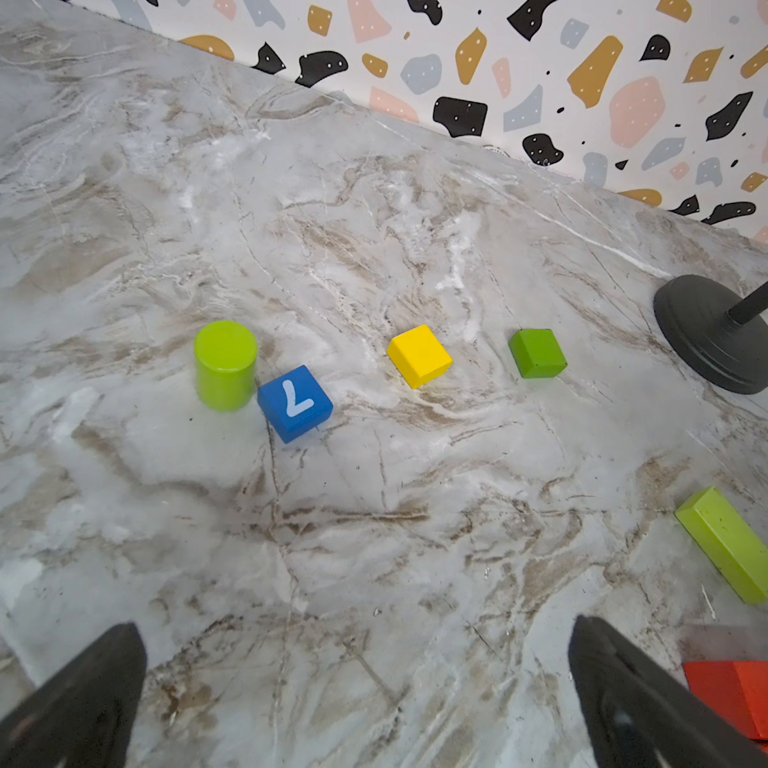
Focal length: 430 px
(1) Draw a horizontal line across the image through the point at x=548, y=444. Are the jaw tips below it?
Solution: Yes
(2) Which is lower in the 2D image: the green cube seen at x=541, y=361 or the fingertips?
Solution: The fingertips
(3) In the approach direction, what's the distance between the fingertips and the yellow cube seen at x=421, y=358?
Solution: 19.1 centimetres
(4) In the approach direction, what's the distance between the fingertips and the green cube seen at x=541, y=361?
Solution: 21.4 centimetres
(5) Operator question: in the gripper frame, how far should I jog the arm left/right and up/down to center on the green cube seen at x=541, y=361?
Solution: Right: 12.6 centimetres and down: 2.1 centimetres
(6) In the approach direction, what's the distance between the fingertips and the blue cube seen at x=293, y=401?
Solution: 14.6 centimetres
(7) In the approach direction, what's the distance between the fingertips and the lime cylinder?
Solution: 13.9 centimetres
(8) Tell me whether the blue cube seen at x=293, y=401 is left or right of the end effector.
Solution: Left
